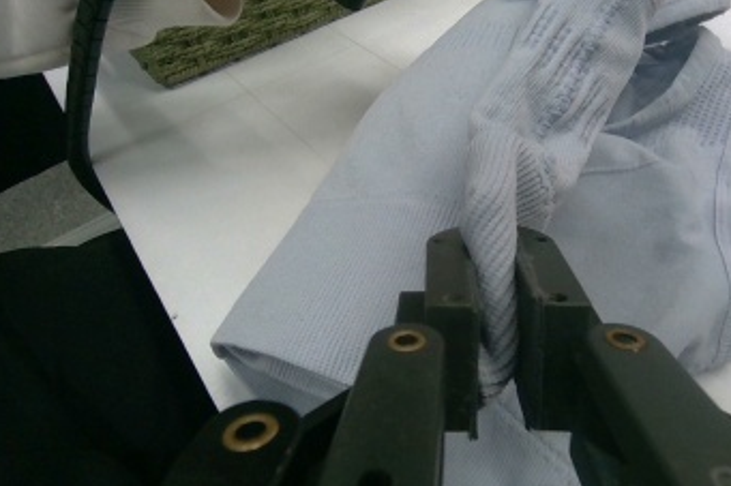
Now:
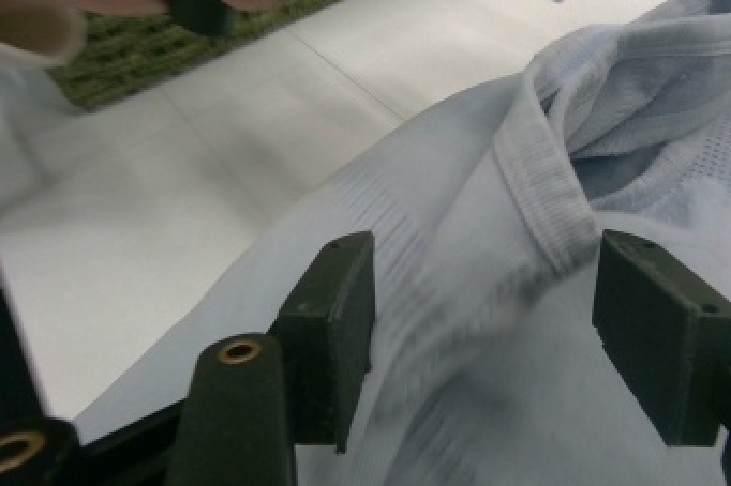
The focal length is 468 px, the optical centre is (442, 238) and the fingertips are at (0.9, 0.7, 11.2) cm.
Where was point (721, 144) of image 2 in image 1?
[710, 92]
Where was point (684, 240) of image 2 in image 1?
[668, 168]
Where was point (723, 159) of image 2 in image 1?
[708, 105]
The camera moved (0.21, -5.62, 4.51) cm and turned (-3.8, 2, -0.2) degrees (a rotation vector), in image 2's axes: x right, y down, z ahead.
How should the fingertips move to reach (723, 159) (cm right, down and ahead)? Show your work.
Match in image 1: (708, 105)
Lens distortion: small
Corrected for the turn = (708, 105) rotated by (3.8, -2, 0.2) degrees = (693, 75)
Parallax in y = 75 − 159 = -84 px
Pixels from centre = 75 − 238 = -163 px
Depth = (focal length × move down − pixels from centre × move ahead) / parallax = (468 × (-5.62) − (-163) × 4.51) / (-84) = (-2630.16 − (-735.13)) / (-84) = -1895.03 / (-84) = 22.6 cm
Right of the camera ≈ 13.7 cm
Down from the camera ≈ -3.9 cm
Offset = (right, down, depth) − fingertips = (13.7, -3.9, 22.6) − (0.9, 0.7, 11.2) = (12.8, -4.6, 11.4) cm
Would the fingertips close on that exact spot? no
